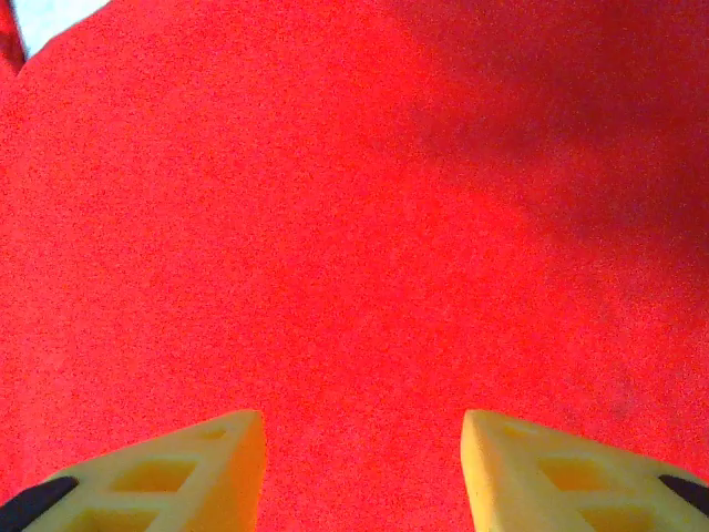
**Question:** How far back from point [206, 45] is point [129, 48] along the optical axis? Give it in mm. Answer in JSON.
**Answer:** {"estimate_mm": 31}

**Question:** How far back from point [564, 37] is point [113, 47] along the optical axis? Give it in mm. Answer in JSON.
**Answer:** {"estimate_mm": 117}

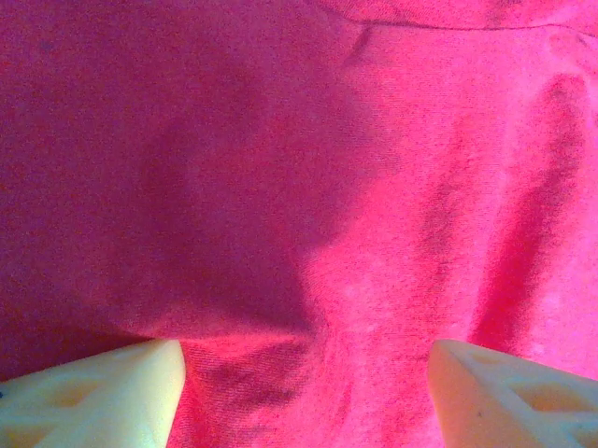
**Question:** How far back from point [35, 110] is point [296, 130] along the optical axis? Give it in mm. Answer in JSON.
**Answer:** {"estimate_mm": 27}

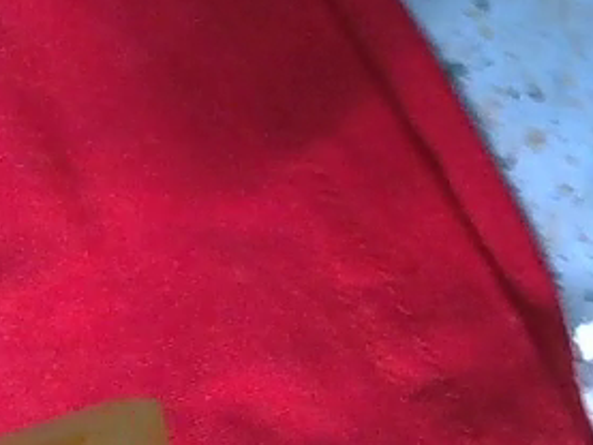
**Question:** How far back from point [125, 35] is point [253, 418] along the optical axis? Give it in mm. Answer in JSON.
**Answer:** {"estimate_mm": 21}

